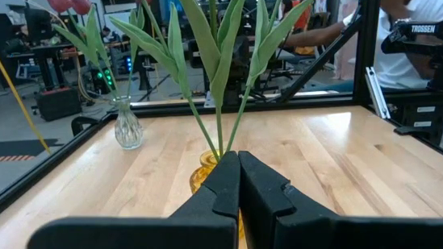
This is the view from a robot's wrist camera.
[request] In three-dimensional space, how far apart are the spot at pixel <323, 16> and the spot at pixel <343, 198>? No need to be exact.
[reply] 157 in
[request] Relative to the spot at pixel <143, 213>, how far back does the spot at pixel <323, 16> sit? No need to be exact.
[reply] 134 in
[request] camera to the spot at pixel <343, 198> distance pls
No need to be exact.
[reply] 15 in
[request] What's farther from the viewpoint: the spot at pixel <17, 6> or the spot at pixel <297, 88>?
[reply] The spot at pixel <17, 6>
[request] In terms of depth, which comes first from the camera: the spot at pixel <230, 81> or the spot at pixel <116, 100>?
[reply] The spot at pixel <116, 100>
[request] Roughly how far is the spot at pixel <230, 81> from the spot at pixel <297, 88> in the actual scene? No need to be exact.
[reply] 7 in
